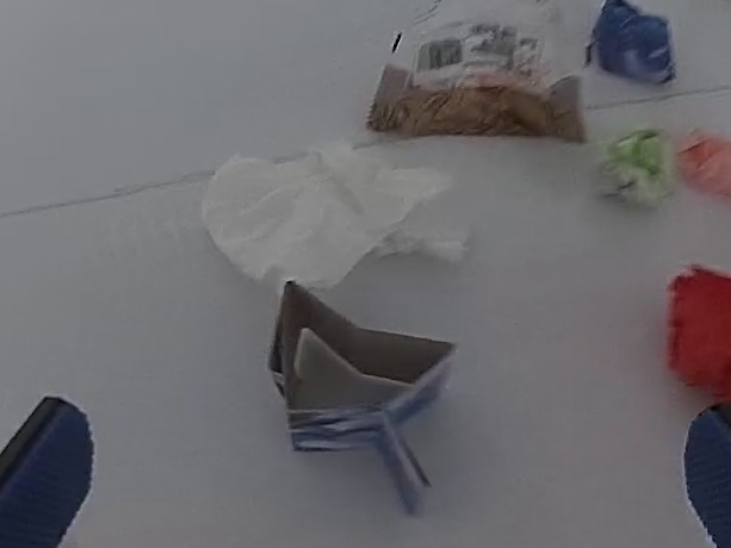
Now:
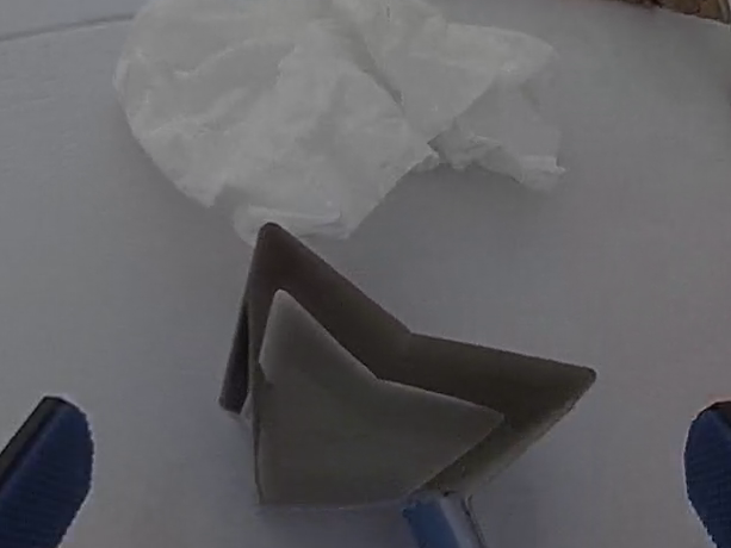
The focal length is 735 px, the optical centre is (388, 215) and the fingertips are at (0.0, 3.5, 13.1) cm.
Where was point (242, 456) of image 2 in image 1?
[283, 422]
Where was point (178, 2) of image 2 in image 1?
[235, 168]
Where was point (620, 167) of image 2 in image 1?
[509, 243]
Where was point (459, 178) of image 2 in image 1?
[405, 258]
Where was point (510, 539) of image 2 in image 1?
[438, 459]
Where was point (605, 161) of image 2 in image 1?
[500, 240]
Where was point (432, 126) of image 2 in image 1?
[382, 229]
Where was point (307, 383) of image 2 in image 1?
[319, 378]
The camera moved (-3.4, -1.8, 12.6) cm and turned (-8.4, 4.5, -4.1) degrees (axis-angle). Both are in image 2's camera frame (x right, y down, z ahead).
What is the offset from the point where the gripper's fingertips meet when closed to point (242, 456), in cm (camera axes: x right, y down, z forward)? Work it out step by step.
In image 1: (283, 422)
Lens distortion: large, but it mostly cancels out here
With the camera's turn undone = (283, 422) rotated by (8.4, -4.5, 4.1) degrees = (217, 302)
Shift in y = 302 - 456 = -154 px
Pixels from centre = 302 - 215 = 87 px
Depth = (focal length * move down - pixels from centre * move ahead) / shift = (735 * (-1.8) - 87 * 12.6) / (-154) = (-1323 - 1096.2) / (-154) = -2419.2 / (-154) = 15.7 cm
Right of the camera ≈ -3.3 cm
Down from the camera ≈ 5.4 cm
Offset = (right, down, depth) - fingertips = (-3.3, 5.4, 15.7) - (0.0, 3.5, 13.1) = (-3.3, 1.9, 2.6) cm
If I closed now, would that point be between the fingertips? no
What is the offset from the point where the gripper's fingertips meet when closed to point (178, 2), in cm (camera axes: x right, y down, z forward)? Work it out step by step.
In image 1: (235, 168)
Lens distortion: too large to triangulate
Depth by eye ≈ 17.9 cm
Right of the camera ≈ -5.4 cm
Down from the camera ≈ -5.5 cm
Offset = (right, down, depth) - fingertips = (-5.4, -5.5, 17.9) - (0.0, 3.5, 13.1) = (-5.4, -9.0, 4.8) cm
If I closed now, would that point be between the fingertips? no
